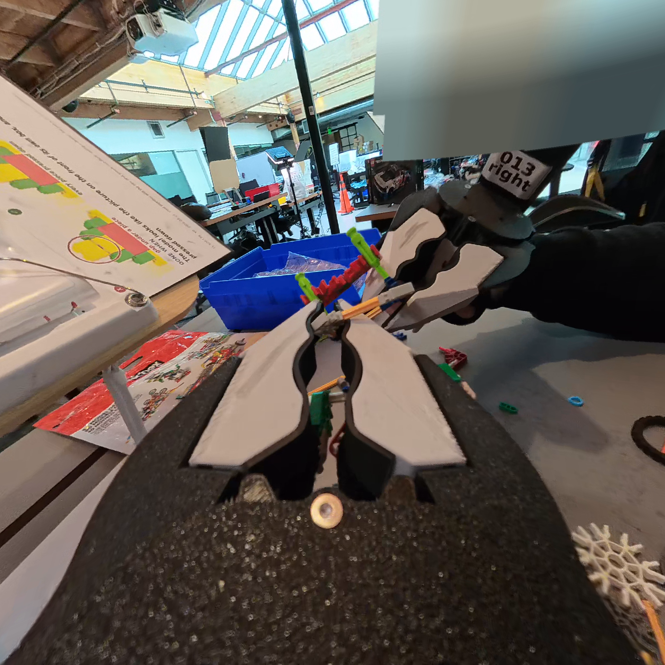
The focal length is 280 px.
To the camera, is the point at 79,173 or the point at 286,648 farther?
the point at 79,173

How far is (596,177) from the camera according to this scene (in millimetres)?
1296

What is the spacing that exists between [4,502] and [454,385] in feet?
1.525

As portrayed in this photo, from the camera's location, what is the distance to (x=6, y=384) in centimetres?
12.7

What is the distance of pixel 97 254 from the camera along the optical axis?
0.672 ft

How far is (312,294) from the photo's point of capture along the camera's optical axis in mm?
150

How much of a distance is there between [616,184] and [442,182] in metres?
0.792

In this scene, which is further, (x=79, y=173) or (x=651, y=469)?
(x=79, y=173)

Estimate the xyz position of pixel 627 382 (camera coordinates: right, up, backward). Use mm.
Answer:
(266, -45, -251)

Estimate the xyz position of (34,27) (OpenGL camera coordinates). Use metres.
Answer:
(-4.112, 4.202, -3.845)

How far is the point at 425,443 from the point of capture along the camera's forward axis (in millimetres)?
67

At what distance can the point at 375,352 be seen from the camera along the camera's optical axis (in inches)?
3.83

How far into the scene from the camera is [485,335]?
1.157 ft

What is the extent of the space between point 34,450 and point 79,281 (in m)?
0.346

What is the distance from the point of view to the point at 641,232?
26.1cm

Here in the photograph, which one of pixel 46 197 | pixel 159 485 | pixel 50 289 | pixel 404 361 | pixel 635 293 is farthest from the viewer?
pixel 635 293

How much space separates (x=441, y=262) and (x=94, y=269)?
0.246 m

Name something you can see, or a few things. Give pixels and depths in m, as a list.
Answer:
- blue plastic bin (274, 284): 0.427 m
